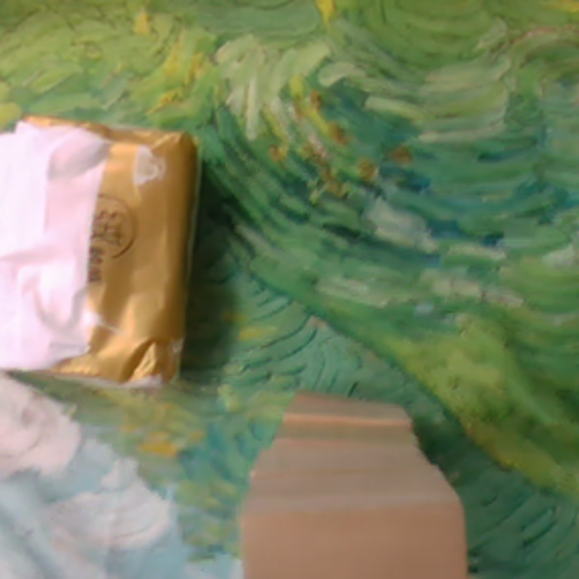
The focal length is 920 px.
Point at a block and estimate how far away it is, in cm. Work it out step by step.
Location: (354, 515)
Edge pixels: (240, 521), (461, 516)
Apparent size = √((461 − 240)² + (521 − 516)²) = 221 px
True size ≈ 6.0 cm
Depth = focal length × true size / apparent size = 920 × 6.0 / 221 = 25.0 cm
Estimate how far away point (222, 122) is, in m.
0.531
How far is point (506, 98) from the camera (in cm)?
53.6
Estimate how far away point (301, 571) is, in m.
0.238
